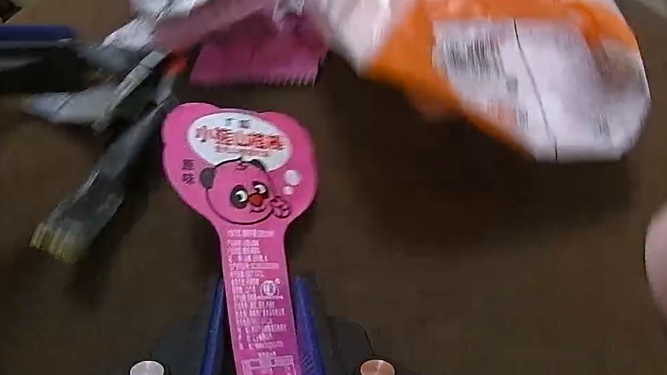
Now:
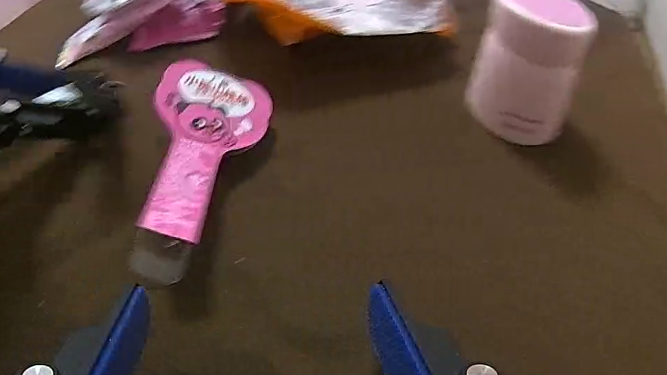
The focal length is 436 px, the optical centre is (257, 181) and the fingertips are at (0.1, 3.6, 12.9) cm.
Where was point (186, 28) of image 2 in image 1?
[276, 57]
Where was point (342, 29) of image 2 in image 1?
[517, 130]
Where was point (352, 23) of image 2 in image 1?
[529, 118]
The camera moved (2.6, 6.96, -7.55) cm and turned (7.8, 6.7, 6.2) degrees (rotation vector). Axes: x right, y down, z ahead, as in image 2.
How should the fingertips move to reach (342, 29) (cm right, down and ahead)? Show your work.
Same point in image 1: (517, 130)
Lens distortion: noticeable, but triangulation still works here
Without the rotation = (517, 130) rotated by (-7.8, -6.7, -6.2) degrees = (447, 168)
Disparity in y = 168 − 29 = 139 px
Pixels from centre = 168 − 181 = -13 px
Depth = (focal length × move down − pixels from centre × move ahead) ÷ disparity = (436 × 6.96 − (-13) × (-7.55)) ÷ 139 = (3034.56 − 98.15) ÷ 139 = 2936.41 ÷ 139 = 21.1 cm
Right of the camera ≈ 4.4 cm
Down from the camera ≈ -7.8 cm
From the fingertips = (right, down, depth) − fingertips = (4.4, -7.8, 21.1) − (0.1, 3.6, 12.9) = (4.3, -11.4, 8.2) cm
If I closed now, would that point be between the fingertips? no
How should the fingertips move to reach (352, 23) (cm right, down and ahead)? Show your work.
Same point in image 1: (529, 118)
Lens distortion: noticeable, but triangulation still works here
Without the rotation = (529, 118) rotated by (-7.8, -6.7, -6.2) degrees = (455, 156)
Disparity in y = 156 − 23 = 133 px
Pixels from centre = 156 − 181 = -25 px
Depth = (focal length × move down − pixels from centre × move ahead) ÷ disparity = (436 × 6.96 − (-25) × (-7.55)) ÷ 133 = (3034.56 − 188.75) ÷ 133 = 2845.81 ÷ 133 = 21.4 cm
Right of the camera ≈ 5.0 cm
Down from the camera ≈ -8.3 cm
From the fingertips = (right, down, depth) − fingertips = (5.0, -8.3, 21.4) − (0.1, 3.6, 12.9) = (4.9, -11.9, 8.5) cm
If I closed now, would that point be between the fingertips? no
